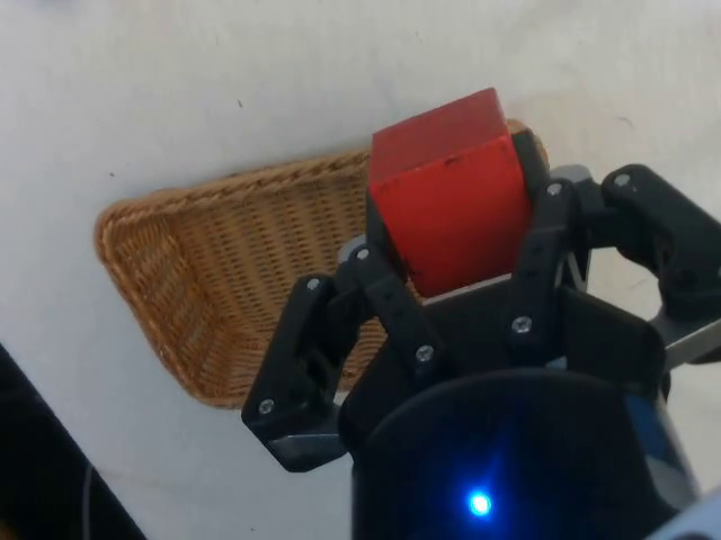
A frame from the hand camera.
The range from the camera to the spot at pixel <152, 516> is 28.1 in.
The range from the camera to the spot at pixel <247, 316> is 21.5 in.
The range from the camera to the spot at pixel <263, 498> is 27.1 in.
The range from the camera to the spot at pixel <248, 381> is 21.4 in.
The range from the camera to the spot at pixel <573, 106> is 17.8 in.
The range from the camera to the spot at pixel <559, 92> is 17.6 in.
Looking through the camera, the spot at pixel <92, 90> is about 18.4 in away.
